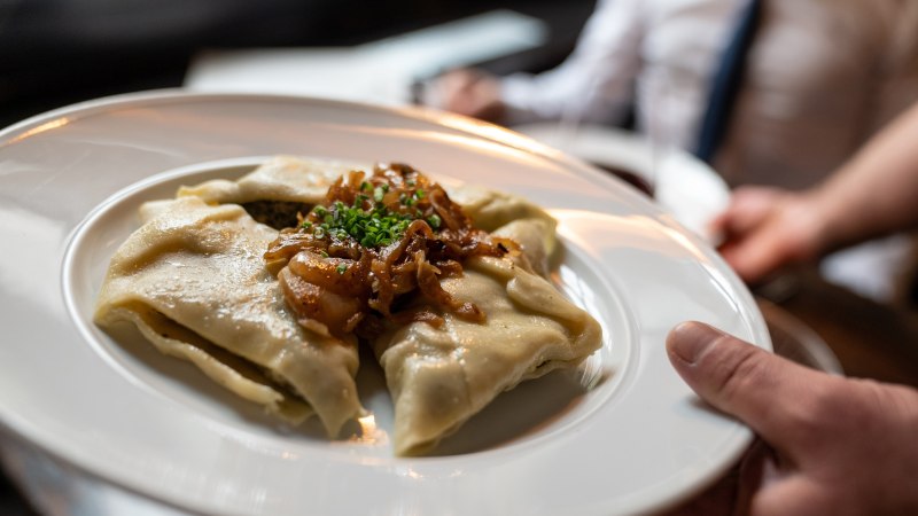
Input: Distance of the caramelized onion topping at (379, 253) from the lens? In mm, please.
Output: Approximately 384mm
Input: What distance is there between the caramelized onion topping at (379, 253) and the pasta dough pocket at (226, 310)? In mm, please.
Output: Approximately 55mm
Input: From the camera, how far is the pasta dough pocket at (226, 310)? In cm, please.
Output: Approximately 36.2cm
